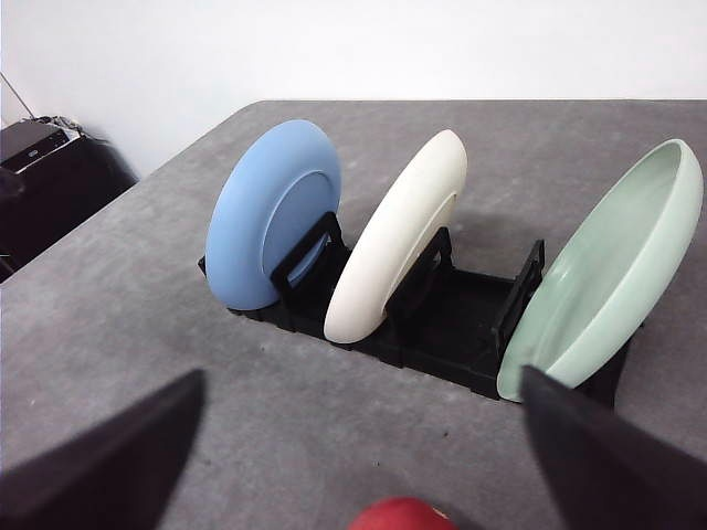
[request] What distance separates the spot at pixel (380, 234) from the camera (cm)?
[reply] 33.8 cm
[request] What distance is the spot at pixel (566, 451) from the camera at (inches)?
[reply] 4.0 in
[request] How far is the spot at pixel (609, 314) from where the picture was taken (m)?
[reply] 0.247 m
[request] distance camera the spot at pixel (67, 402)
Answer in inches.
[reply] 21.0 in
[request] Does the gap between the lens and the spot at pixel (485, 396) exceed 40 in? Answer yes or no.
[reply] no
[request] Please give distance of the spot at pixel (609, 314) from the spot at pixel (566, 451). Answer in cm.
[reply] 16.7 cm
